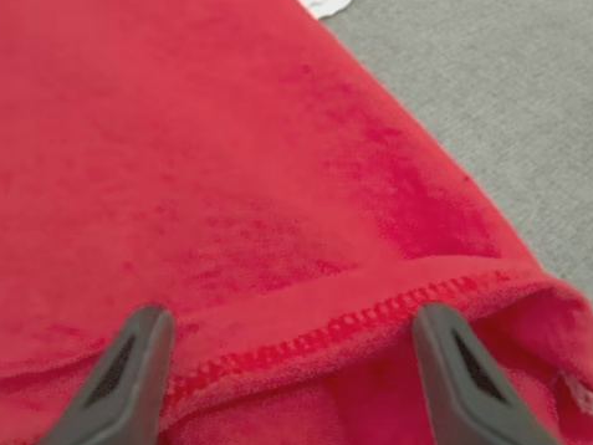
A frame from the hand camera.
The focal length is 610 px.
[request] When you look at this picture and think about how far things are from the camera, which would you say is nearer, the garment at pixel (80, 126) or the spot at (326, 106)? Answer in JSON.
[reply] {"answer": "garment at pixel (80, 126)"}
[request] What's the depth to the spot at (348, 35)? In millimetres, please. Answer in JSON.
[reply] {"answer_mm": 250}
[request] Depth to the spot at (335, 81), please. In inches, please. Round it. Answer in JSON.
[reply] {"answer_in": 5}
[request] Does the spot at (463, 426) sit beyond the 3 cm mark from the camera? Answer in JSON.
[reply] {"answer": true}
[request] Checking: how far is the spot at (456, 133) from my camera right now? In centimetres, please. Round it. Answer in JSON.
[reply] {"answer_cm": 21}
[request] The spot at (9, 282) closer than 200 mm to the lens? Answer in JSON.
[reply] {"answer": true}
